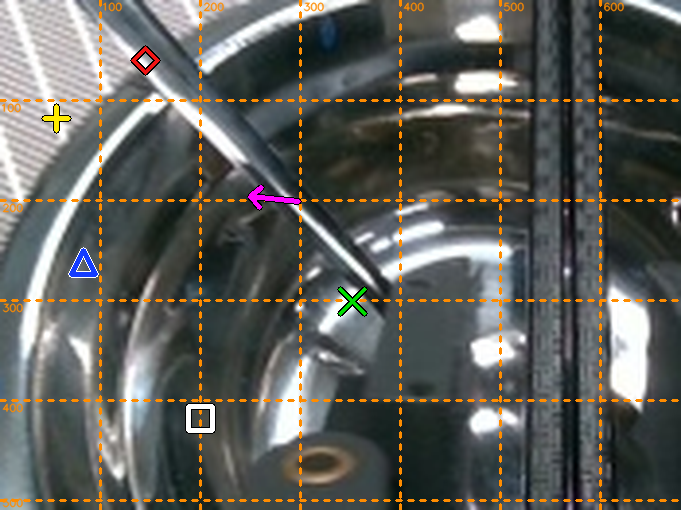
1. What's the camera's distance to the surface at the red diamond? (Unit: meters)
0.138 m
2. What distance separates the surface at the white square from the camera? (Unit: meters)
0.146 m
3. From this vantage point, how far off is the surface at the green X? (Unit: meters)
0.161 m
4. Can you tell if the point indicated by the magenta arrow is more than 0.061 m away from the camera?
Yes
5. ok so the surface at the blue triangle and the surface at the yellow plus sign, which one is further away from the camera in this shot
The surface at the yellow plus sign
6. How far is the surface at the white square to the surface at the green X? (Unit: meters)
0.035 m
